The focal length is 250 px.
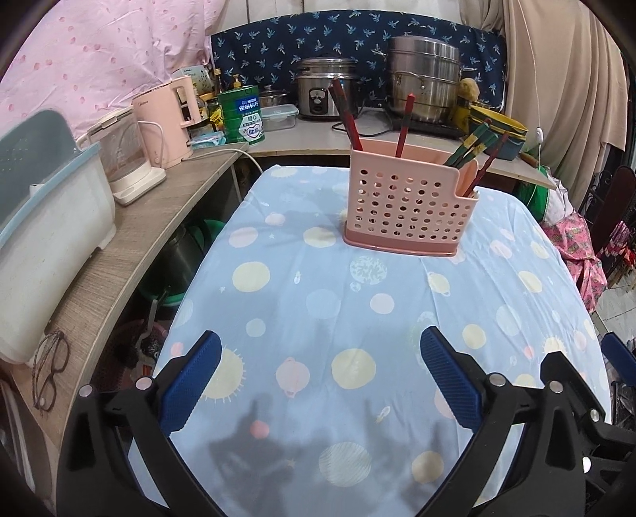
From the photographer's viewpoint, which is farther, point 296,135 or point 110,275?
point 296,135

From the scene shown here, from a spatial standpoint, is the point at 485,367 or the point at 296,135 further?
the point at 296,135

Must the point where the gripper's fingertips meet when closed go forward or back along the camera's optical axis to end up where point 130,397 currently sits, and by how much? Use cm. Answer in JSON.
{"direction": "back", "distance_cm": 8.0}

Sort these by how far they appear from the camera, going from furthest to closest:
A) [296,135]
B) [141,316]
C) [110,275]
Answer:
[296,135] → [141,316] → [110,275]

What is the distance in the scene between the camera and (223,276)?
0.323 metres

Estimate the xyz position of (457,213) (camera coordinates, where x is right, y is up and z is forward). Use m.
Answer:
(0.192, 0.061, 0.295)

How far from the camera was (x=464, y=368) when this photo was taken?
0.072 meters

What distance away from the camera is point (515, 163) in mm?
620

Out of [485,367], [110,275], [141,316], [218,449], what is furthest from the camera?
[141,316]

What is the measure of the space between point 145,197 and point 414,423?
2.065 ft

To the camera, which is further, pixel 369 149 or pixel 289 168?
pixel 289 168

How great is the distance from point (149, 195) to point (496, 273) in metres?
0.702

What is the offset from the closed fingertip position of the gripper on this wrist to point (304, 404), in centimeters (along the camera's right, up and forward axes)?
(-1.3, -10.8, 7.8)

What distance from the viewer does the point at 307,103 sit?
2.554 ft

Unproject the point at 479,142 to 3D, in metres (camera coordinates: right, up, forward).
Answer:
(0.179, 0.129, 0.207)

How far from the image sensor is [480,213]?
16.84 inches

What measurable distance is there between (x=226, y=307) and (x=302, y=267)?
0.115m

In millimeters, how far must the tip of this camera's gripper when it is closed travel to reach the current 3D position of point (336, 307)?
160

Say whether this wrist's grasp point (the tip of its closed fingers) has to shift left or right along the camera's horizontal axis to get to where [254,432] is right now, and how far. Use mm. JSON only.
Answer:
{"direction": "left", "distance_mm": 62}

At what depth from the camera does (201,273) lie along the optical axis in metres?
0.333

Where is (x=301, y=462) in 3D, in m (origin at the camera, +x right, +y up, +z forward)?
(-0.015, -0.187, 0.165)

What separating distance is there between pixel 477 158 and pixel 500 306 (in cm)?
56.3

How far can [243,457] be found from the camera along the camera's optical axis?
0.542ft

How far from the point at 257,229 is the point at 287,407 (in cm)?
27.2

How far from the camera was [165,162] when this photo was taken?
539 mm

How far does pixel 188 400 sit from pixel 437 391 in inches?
9.28

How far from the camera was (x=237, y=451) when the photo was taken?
17.0 cm
